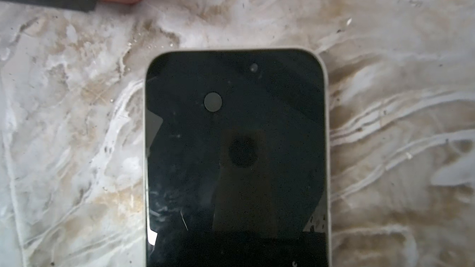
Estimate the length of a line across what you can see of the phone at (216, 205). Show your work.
Actual size ≈ 6.9 cm
Edges: (146, 206), (328, 204)
Size in the image = sqrt((328 - 146)^2 + (206 - 204)^2) = 182 px
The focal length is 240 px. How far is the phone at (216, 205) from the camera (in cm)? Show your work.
Distance from the camera = focal length * actual size / size in the image = 240 * 6.9 / 182 = 9.1 cm
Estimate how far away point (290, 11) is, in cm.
11.8
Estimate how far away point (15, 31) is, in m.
0.16
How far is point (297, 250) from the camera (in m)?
0.09
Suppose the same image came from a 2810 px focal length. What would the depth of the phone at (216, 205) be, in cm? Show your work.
Distance from the camera = focal length * actual size / size in the image = 2810 * 6.9 / 182 = 106.5 cm
